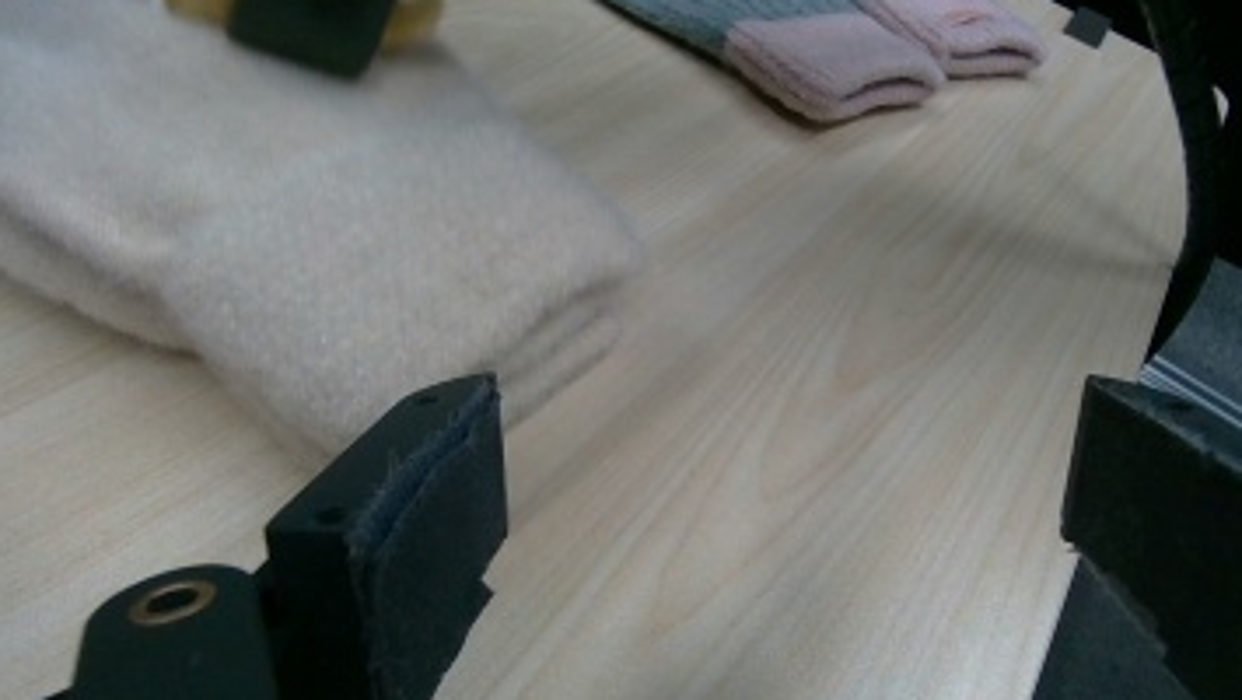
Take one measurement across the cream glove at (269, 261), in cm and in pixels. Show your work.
Physical size ≈ 6.5 cm
Opposite edges: (238, 391), (316, 75)
Size in pixels = √((316 - 238)² + (391 - 75)²) = 325 px
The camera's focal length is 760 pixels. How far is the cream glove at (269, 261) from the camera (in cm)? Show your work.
Depth = focal length × physical size / size in pixels = 760 × 6.5 / 325 = 15.2 cm
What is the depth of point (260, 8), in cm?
13.6
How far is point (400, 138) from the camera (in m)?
0.15
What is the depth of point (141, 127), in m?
0.14
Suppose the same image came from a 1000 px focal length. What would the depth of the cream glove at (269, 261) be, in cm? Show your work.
Depth = focal length × physical size / size in pixels = 1000 × 6.5 / 325 = 20.0 cm
